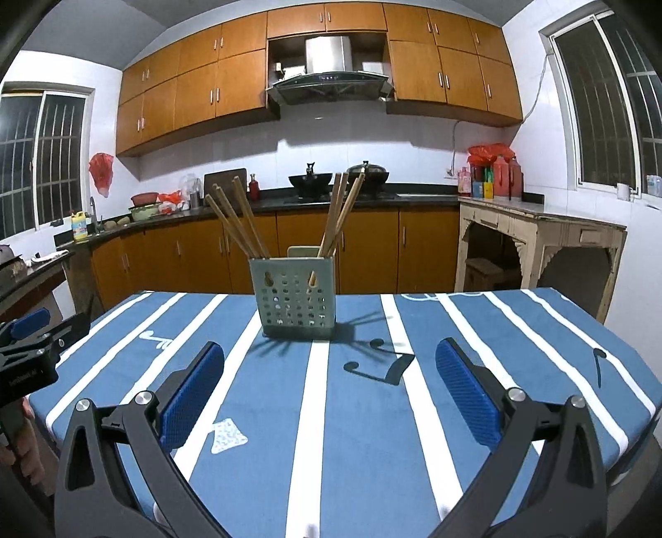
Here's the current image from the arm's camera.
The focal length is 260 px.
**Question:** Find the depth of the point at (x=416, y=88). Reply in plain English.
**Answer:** The camera is separated from the point at (x=416, y=88) by 4.7ft.

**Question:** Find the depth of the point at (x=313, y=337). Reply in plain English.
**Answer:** The camera is separated from the point at (x=313, y=337) by 1.4ft.

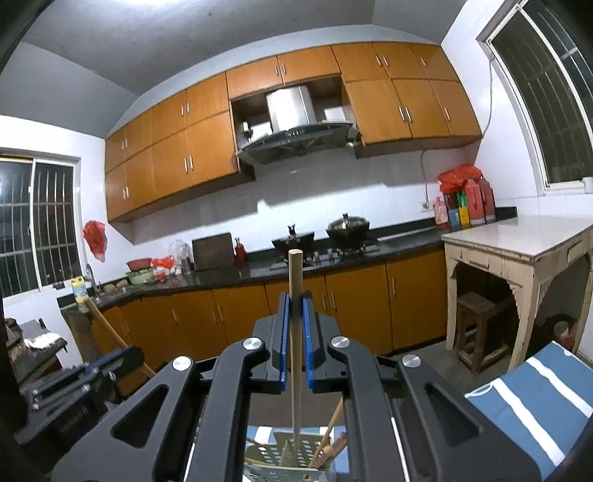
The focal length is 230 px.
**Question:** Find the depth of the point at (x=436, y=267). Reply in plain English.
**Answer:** The camera is separated from the point at (x=436, y=267) by 4.1ft.

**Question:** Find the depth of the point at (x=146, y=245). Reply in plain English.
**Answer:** The camera is separated from the point at (x=146, y=245) by 7.2ft.

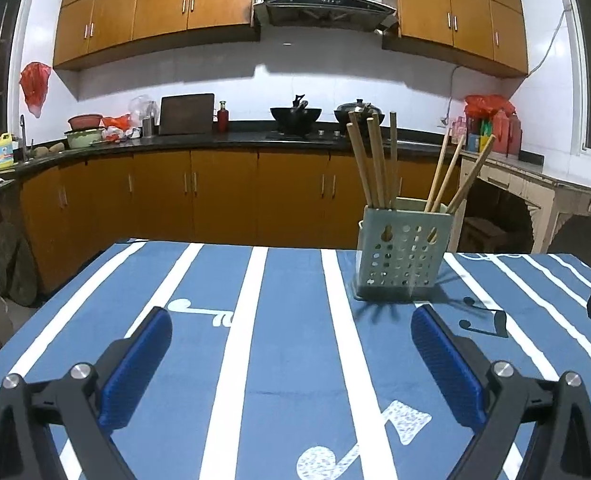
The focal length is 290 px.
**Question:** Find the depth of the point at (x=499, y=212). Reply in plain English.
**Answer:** The camera is separated from the point at (x=499, y=212) by 5.2ft.

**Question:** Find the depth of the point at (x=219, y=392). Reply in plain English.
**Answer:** The camera is separated from the point at (x=219, y=392) by 0.9ft.

